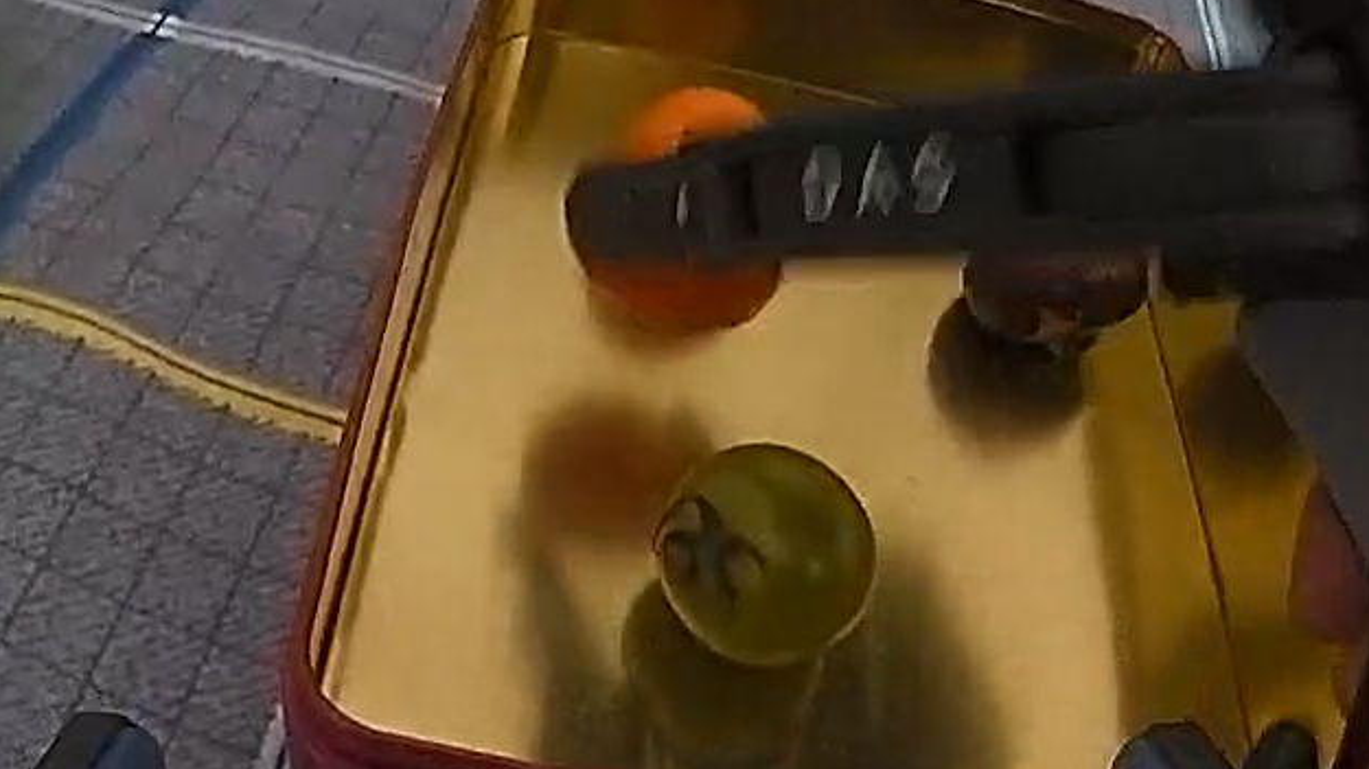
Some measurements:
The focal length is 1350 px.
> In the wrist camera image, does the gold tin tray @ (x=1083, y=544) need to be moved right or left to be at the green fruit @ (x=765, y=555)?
left
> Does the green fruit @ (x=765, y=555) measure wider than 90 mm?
no
